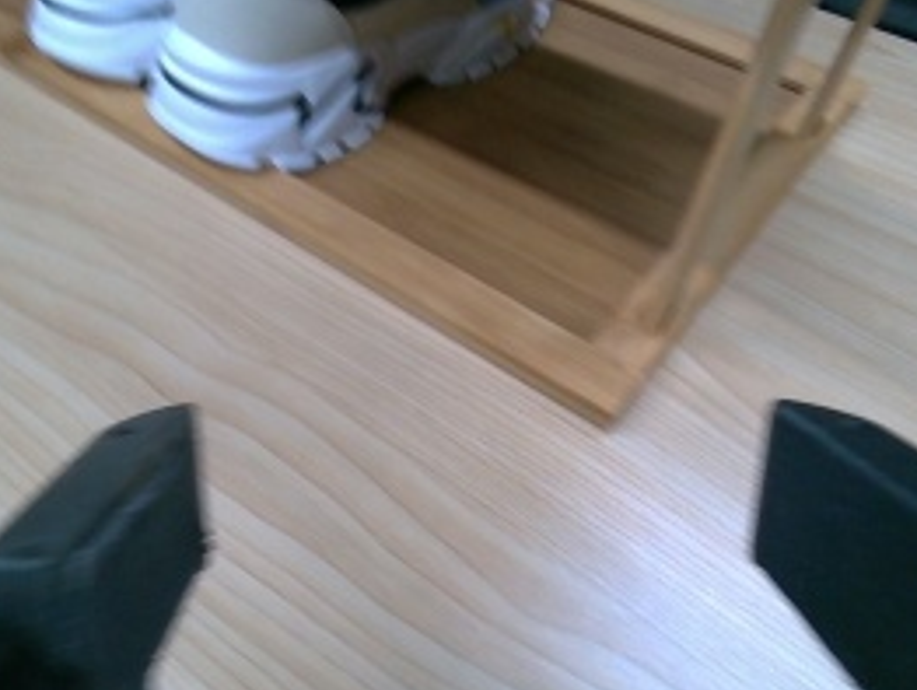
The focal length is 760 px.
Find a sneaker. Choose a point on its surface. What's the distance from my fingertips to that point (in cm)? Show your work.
Where the fingertips would meet: pixel (475, 436), depth ≈ 11.2 cm
Sneaker: pixel (288, 50), depth ≈ 27.5 cm
Ahead = object depth - fingertip depth = 27.5 - 11.2 = 16.3 cm
Right of the fingertips ≈ -5.5 cm
Down from the fingertips ≈ -13.0 cm
Total distance = √(ahead² + right² + down²) = √(16.3² + (-5.5)² + (-13.0)²) = 21.6 cm
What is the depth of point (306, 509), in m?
0.23
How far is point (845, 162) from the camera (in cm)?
31.6
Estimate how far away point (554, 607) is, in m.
0.21
